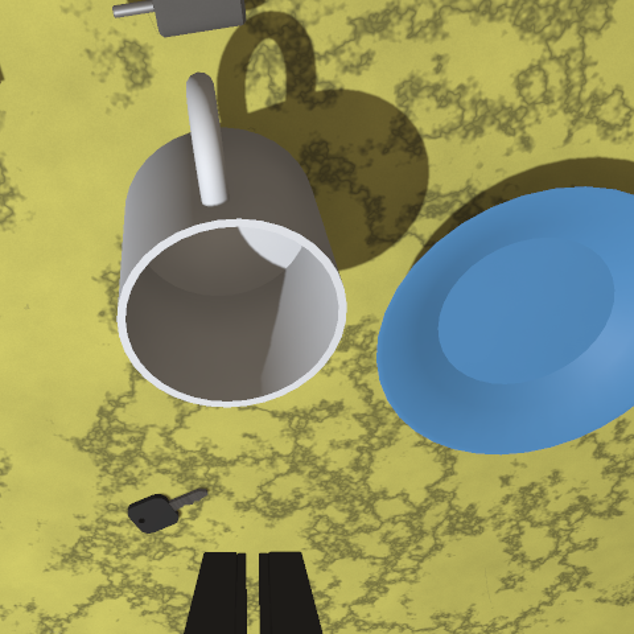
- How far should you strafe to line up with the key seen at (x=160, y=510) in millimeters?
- 50 mm to the left
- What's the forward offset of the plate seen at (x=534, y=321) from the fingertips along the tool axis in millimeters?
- Approx. 274 mm
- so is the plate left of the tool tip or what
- No
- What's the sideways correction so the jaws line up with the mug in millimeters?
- 11 mm to the left
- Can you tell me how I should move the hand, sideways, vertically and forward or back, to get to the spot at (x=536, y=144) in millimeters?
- 123 mm to the right, 43 mm up, 249 mm forward
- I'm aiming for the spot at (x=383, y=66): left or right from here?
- Right
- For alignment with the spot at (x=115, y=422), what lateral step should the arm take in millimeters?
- 69 mm to the left
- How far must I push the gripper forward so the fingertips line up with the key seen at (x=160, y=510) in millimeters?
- Approx. 294 mm
